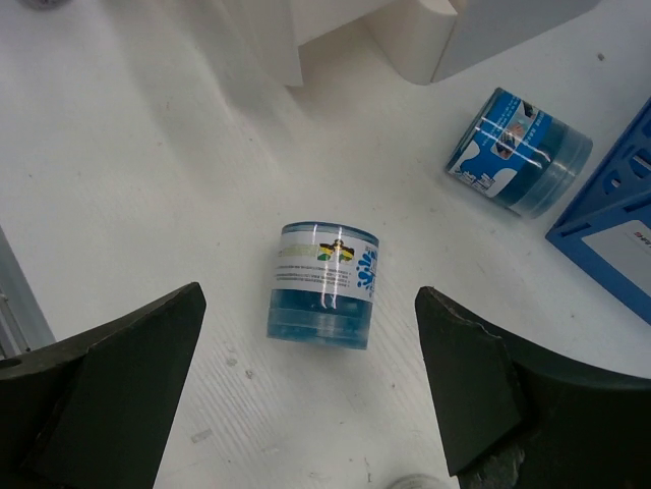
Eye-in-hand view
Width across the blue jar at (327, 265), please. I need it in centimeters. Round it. The blue jar at (327, 265): about 6 cm.
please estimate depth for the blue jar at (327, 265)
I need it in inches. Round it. Maybe 9 in.
